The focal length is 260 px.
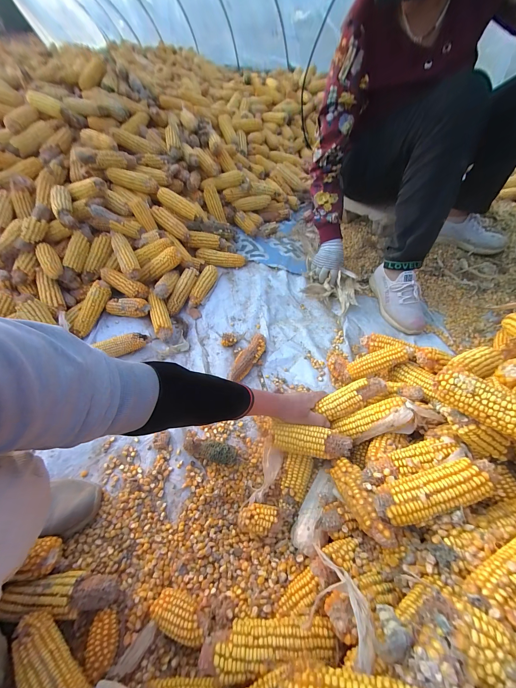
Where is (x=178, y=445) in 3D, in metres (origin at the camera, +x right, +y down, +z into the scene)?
(-0.162, 0.207, 0.541)

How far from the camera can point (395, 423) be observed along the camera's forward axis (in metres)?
0.44

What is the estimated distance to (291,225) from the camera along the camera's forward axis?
1157 mm

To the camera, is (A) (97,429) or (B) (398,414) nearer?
(A) (97,429)

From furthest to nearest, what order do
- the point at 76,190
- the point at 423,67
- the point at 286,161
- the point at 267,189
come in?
the point at 286,161 > the point at 267,189 > the point at 76,190 > the point at 423,67

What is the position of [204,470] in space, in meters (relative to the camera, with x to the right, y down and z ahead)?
(-0.105, 0.245, 0.515)

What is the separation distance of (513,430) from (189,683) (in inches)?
19.38

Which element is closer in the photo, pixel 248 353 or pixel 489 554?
pixel 489 554

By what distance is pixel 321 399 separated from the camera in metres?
0.52

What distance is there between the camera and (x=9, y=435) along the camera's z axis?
191 millimetres

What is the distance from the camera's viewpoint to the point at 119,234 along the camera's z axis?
2.673 feet

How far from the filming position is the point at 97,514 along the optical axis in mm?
476

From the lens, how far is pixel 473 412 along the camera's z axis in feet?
1.13

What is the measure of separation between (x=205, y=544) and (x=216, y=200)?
42.36 inches

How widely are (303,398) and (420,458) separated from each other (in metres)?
0.20

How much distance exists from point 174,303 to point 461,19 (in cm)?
93.4

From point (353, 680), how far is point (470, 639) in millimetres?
96

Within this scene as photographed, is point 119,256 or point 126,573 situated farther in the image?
point 119,256

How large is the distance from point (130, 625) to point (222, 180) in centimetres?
122.4

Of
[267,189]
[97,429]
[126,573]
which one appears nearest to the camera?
[97,429]

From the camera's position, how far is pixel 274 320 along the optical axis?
0.77 metres

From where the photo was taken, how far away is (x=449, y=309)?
78.2 cm

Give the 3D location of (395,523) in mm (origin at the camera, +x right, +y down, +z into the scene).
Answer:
(169, 221, 326)
